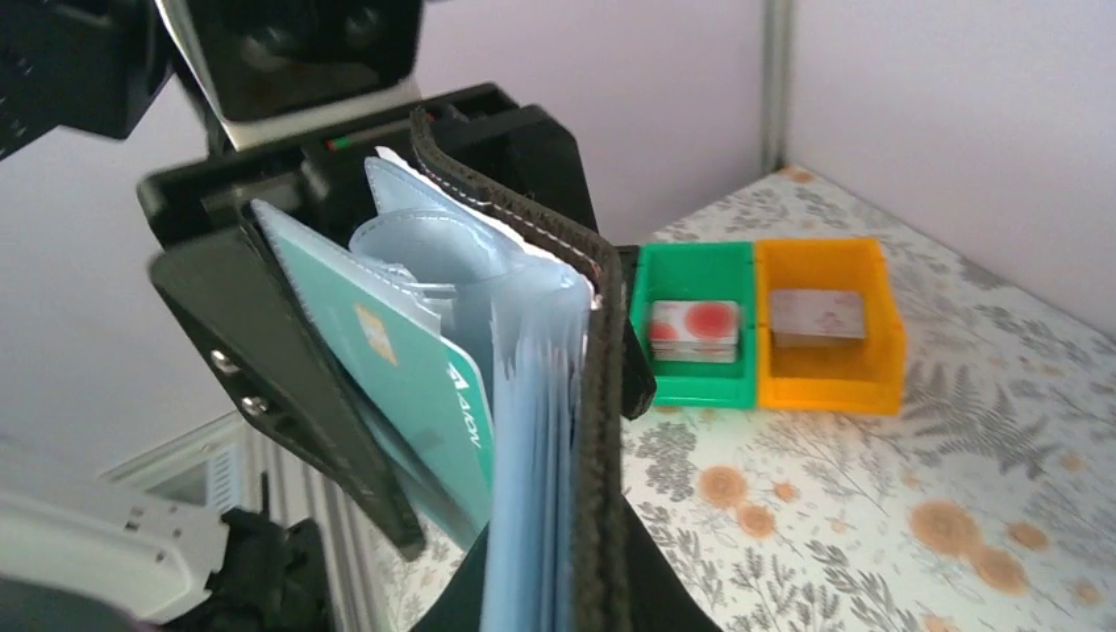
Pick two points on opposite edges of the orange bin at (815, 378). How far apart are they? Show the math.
True size ~ 12.2 cm
Edge pixels: (757, 328), (901, 325)
Apparent size = sqrt((901 - 757)**2 + (328 - 325)**2) = 144 px
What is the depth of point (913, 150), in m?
0.628
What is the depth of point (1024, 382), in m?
0.514
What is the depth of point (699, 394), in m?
0.542
